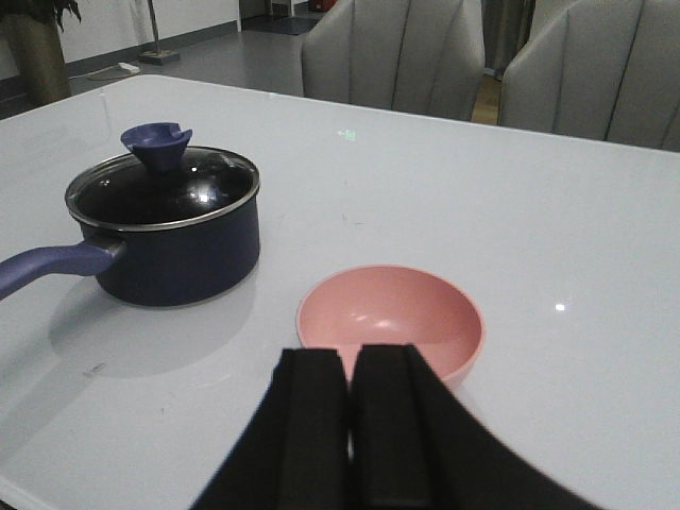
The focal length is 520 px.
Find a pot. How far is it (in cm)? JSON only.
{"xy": [168, 222], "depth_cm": 42.8}
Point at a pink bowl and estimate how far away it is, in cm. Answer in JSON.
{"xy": [400, 305], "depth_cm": 43.5}
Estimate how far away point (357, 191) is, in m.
0.68
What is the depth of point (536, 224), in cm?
60.3
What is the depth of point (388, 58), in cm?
139.5
